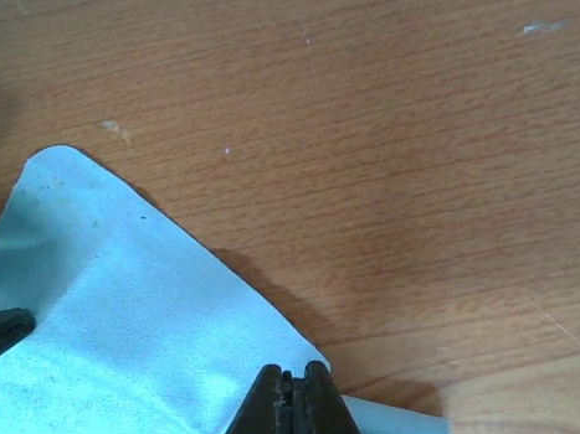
Q1. Could you estimate how far point (6, 83) is from the camera in mm?
A1. 127mm

Q2. depth of point (503, 164)
(Unit: mm)
A2. 113mm

Q3. Say the depth of point (376, 42). (Unit: mm)
A3. 114mm

Q4. I want to know how far point (488, 186) is from the camera. (Unit: mm)
A4. 114mm

Q5. Tell me how far it is between point (6, 83) and point (503, 164). (Unit: mm)
A5. 128mm

Q6. depth of point (576, 373)
(Unit: mm)
A6. 117mm

Q7. Point (511, 182) is how far from point (376, 42) in mm?
A7. 45mm

